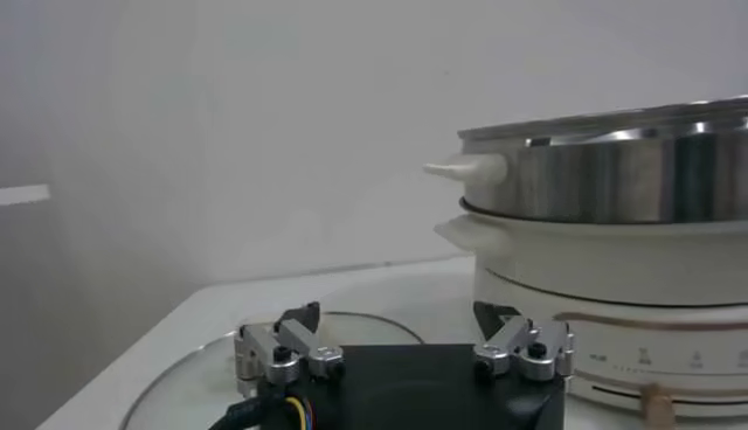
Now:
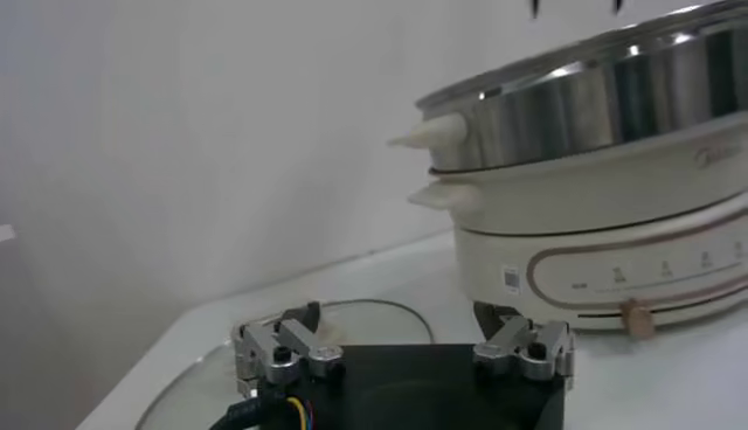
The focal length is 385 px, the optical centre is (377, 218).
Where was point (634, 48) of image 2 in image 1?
[700, 125]
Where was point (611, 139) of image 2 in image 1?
[659, 216]
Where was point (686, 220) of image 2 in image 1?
[729, 313]
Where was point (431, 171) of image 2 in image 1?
[462, 202]
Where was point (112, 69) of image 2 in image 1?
[164, 47]
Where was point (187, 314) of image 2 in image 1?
[197, 296]
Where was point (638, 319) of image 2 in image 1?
[658, 406]
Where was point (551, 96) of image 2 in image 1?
[600, 159]
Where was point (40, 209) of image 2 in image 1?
[75, 172]
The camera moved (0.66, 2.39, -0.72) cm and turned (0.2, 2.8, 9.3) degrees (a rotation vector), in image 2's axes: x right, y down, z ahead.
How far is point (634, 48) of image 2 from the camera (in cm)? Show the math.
Same point in image 1: (700, 125)
Lens distortion: small
Corrected for the turn = (700, 125) rotated by (-0.2, -2.8, -9.3) degrees = (651, 82)
Disparity in y = 82 - 48 = 34 px
Pixels from centre = 82 - 218 = -136 px
Depth = (focal length * move down - pixels from centre * move ahead) / disparity = (385 * 2.39 - (-136) * (-0.72)) / 34 = (920.15 - 97.92) / 34 = 822.23 / 34 = 24.2 cm
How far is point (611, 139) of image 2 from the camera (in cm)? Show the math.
Same point in image 1: (659, 216)
Lens distortion: small
Corrected for the turn = (659, 216) rotated by (-0.2, -2.8, -9.3) degrees = (627, 175)
Disparity in y = 175 - 139 = 36 px
Pixels from centre = 175 - 218 = -43 px
Depth = (focal length * move down - pixels from centre * move ahead) / disparity = (385 * 2.39 - (-43) * (-0.72)) / 36 = (920.15 - 30.96) / 36 = 889.19 / 36 = 24.7 cm
